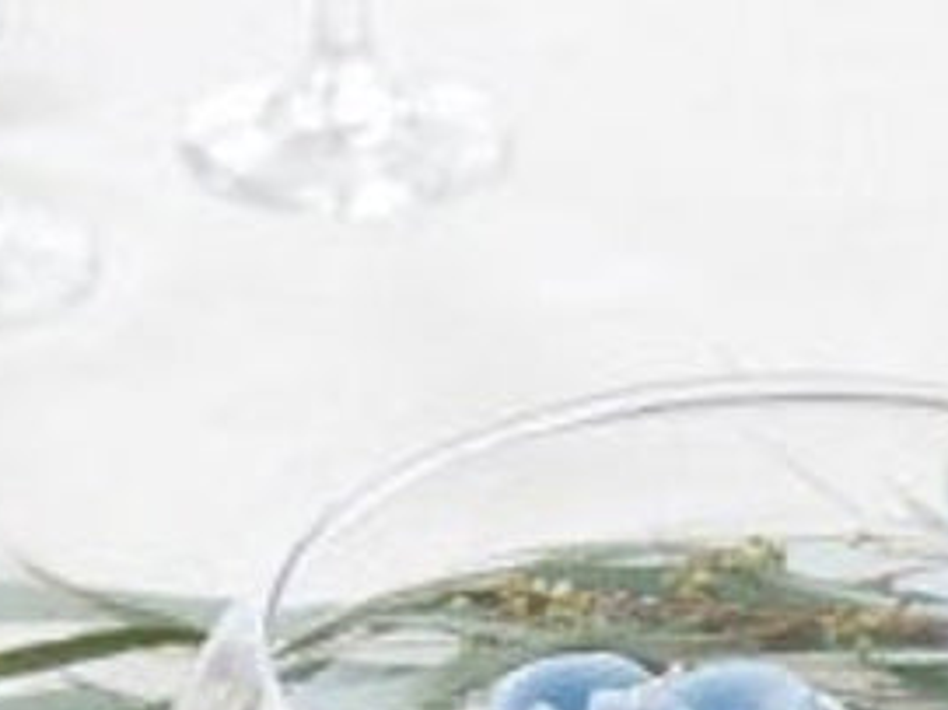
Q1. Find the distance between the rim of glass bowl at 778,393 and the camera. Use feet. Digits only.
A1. 4.9

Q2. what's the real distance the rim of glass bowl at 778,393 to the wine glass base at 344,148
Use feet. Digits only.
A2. 1.2

